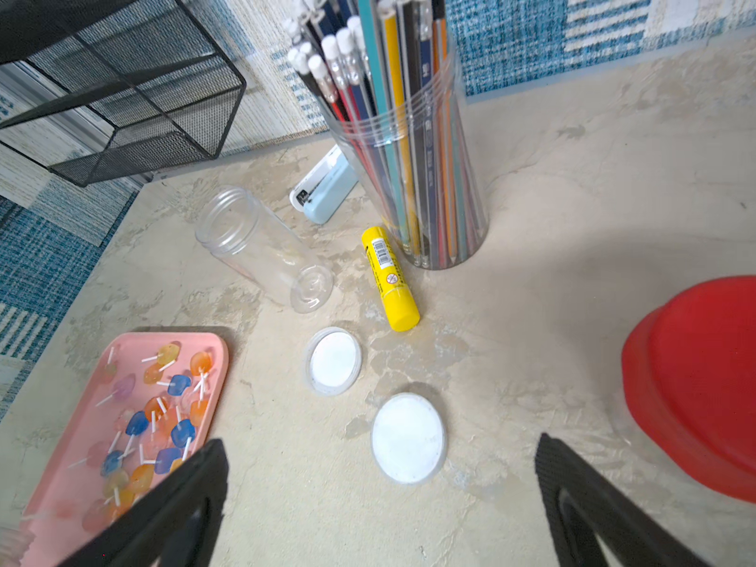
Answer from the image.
<question>Would a coin placed midway between the red lid and the pale blue stapler be on the right of the pale blue stapler in the photo?</question>
<answer>yes</answer>
<question>For which would a laser rangefinder at the camera measure a shorter light flight time: the red lid or the pale blue stapler?</question>
<answer>the red lid</answer>
<question>If a printer prints this photo starting from its bottom edge, which of the pale blue stapler or the red lid gets printed first?</question>
<answer>the red lid</answer>
<question>If the pale blue stapler were shoved sideways into the red lid, which side of the pale blue stapler would take the hit, right or left, as the camera sees it?</question>
<answer>right</answer>
<question>If you ran a tape measure from the lens to each object, which of the red lid or the pale blue stapler would give the smaller reading?</question>
<answer>the red lid</answer>
